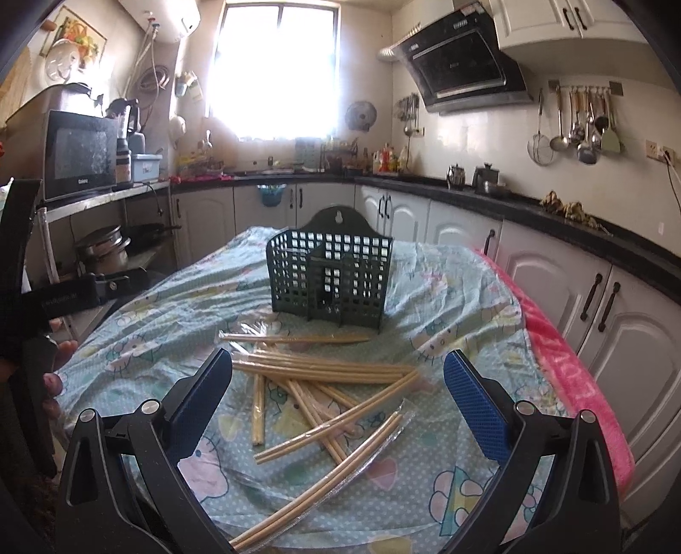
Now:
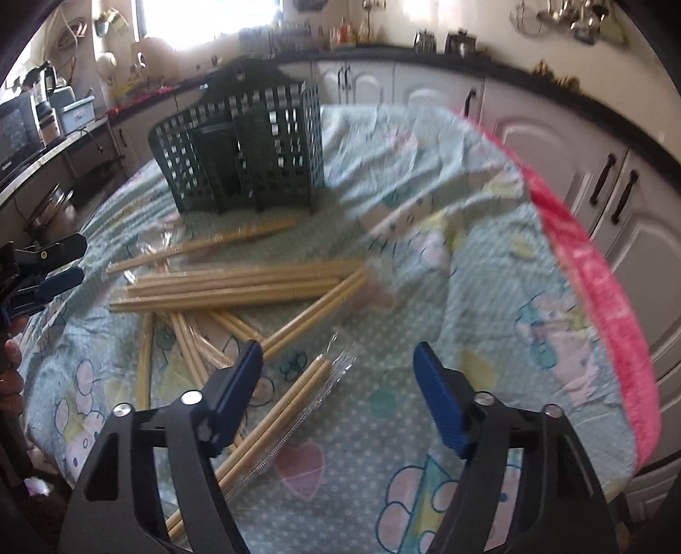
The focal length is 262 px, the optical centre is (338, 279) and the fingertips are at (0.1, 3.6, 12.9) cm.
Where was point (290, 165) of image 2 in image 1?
[370, 298]
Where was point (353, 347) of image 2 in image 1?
[413, 410]
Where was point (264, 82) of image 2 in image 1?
[355, 231]
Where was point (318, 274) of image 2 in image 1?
[390, 370]
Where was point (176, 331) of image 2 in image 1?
[292, 392]
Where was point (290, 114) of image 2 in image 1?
[370, 259]
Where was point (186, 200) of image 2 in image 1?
[279, 302]
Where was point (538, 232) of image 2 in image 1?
[527, 348]
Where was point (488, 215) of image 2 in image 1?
[493, 339]
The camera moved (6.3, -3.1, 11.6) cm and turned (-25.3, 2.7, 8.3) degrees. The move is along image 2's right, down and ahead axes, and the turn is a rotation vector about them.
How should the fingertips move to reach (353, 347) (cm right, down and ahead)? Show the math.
Match in image 1: (413, 410)
Lens distortion: too large to triangulate
Depth by eye ~ 15.2 cm
Right of the camera = (x - centre x) * depth / focal length = (353 - 338) * 15.2 / 262 = 0.9 cm
Down from the camera = (y - centre y) * depth / focal length = (347 - 279) * 15.2 / 262 = 3.9 cm
From the fingertips = (right, down, depth) - fingertips = (0.9, 3.9, 15.2) - (0.1, 3.6, 12.9) = (0.8, 0.3, 2.3) cm
Between the fingers? no
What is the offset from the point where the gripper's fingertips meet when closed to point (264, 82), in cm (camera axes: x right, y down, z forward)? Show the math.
Match in image 1: (355, 231)
Lens distortion: too large to triangulate
Depth by eye ~ 20.8 cm
Right of the camera ~ -7.6 cm
Down from the camera ~ -20.6 cm
From the fingertips = (right, down, depth) - fingertips = (-7.6, -20.6, 20.8) - (0.1, 3.6, 12.9) = (-7.7, -24.2, 7.9) cm
Between the fingers? no
